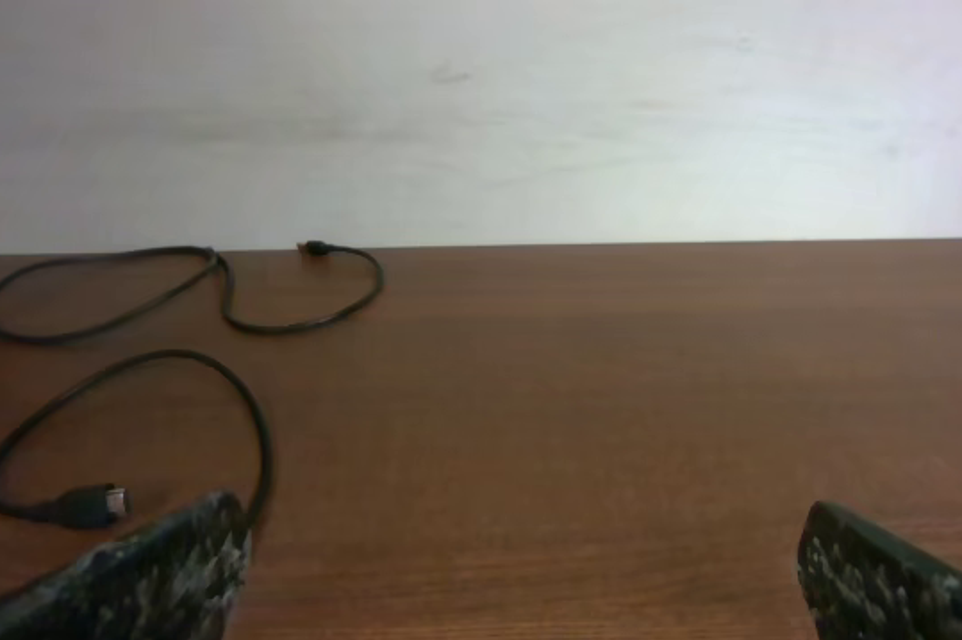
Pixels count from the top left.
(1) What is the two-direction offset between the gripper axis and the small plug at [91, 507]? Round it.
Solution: left: 23 cm, down: 14 cm
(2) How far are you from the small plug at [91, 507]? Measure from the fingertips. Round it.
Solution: around 31 cm
